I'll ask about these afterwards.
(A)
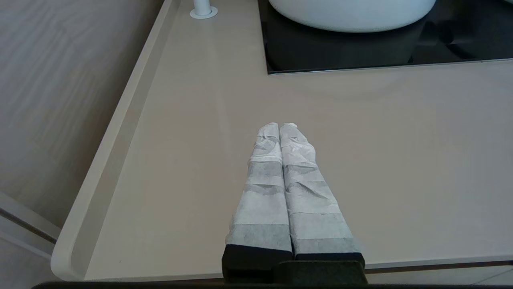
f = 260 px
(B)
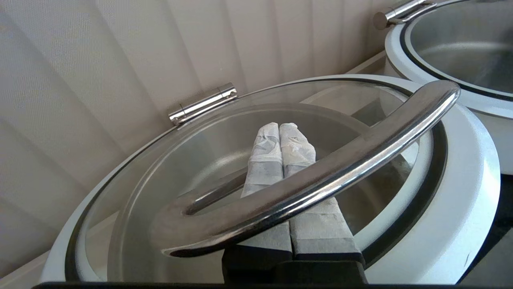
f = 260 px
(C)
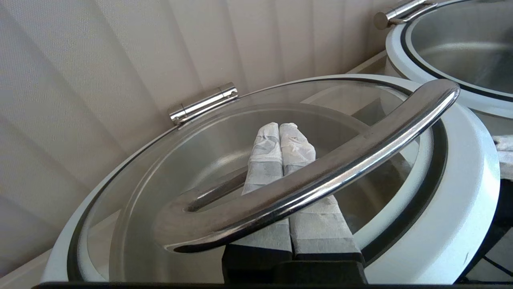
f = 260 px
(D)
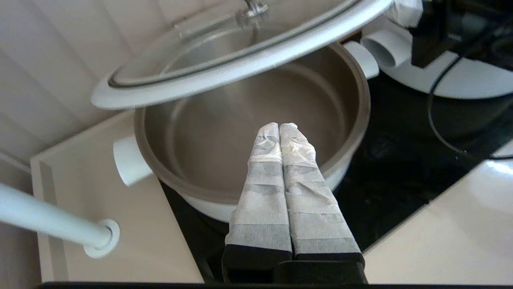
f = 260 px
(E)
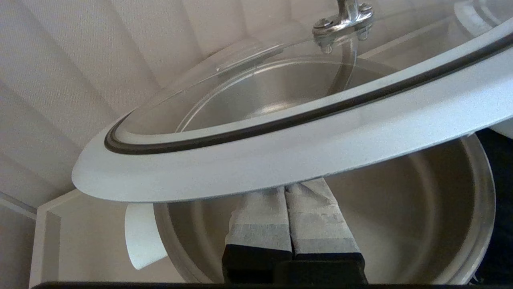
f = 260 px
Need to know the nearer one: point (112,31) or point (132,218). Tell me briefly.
That's point (132,218).
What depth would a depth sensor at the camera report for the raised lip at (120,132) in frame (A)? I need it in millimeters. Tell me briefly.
It's about 299 millimetres away.
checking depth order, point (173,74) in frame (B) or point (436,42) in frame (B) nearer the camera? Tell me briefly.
Point (173,74) in frame (B) is nearer the lens.
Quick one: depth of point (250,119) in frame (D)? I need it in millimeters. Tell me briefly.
It's 474 millimetres away.
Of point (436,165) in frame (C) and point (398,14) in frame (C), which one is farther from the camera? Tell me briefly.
That would be point (398,14) in frame (C).
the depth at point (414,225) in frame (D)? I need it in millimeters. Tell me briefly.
That's 358 millimetres.
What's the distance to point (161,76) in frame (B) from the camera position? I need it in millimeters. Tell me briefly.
Point (161,76) in frame (B) sits about 384 millimetres away.
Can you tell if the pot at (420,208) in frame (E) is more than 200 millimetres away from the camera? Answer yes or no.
yes
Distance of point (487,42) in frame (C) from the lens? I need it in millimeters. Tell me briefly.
Maybe 496 millimetres.
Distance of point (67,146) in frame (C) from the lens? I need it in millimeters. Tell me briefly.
It's 367 millimetres away.
